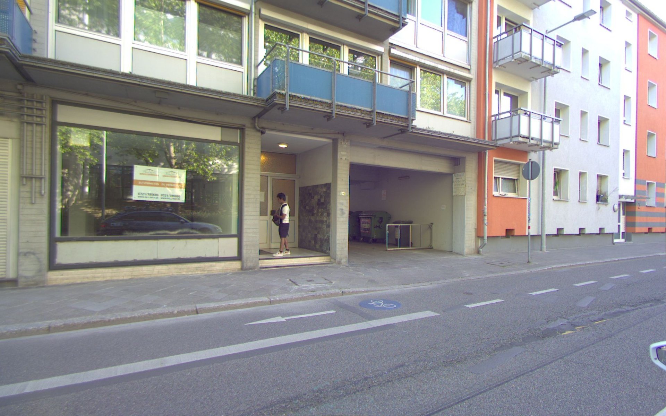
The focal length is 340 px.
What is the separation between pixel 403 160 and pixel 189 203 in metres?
10.9

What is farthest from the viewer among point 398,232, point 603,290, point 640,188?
point 640,188

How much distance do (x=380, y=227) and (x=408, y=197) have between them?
184cm

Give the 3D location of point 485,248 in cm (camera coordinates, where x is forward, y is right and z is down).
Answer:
(1269, 558, 136)

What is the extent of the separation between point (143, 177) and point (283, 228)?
11.5ft

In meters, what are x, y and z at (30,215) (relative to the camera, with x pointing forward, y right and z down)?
(6.20, -5.54, 0.08)

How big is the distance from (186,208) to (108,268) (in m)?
10.3

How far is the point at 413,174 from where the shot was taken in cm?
1451

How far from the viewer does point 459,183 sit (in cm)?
1219

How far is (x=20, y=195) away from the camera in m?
6.14

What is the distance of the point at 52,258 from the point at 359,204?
13335mm

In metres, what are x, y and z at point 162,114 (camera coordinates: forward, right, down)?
(7.32, -3.71, -1.99)

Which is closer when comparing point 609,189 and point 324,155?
point 324,155

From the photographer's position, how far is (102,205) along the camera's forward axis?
58.0ft

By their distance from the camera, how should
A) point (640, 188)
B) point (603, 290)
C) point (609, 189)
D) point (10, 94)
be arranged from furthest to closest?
point (640, 188) → point (609, 189) → point (603, 290) → point (10, 94)

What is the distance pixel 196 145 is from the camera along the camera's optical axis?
8.55 metres

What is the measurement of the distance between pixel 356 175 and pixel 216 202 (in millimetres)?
7551

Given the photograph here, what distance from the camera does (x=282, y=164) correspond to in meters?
11.3

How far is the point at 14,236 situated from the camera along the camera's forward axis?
6.10 meters

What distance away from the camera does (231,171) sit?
28.5ft

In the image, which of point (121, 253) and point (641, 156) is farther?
point (641, 156)

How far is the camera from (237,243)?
817 centimetres

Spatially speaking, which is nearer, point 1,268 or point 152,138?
point 1,268
